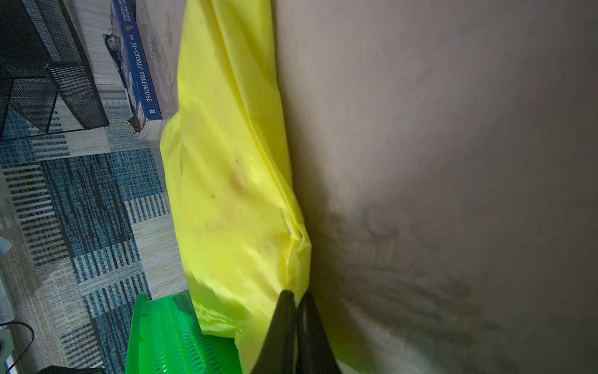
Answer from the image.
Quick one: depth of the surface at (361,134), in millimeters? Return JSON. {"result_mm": 70}
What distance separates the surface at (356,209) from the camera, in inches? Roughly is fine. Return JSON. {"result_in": 3}
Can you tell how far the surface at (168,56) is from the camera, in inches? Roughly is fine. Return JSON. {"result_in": 9}
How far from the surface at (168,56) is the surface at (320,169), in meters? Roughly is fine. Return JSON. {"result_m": 0.25}
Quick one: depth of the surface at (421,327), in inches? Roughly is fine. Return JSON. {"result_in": 3}
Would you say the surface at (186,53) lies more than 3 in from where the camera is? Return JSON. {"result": true}
